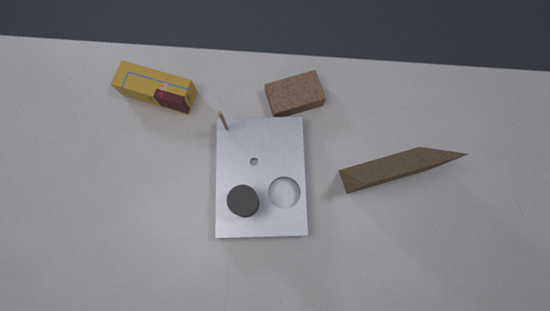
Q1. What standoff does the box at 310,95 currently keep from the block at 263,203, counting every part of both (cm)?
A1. 0.3

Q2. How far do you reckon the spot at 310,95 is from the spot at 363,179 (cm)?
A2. 13.1

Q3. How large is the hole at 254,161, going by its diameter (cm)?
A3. 1.0

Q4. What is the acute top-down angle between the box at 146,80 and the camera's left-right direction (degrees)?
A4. 17

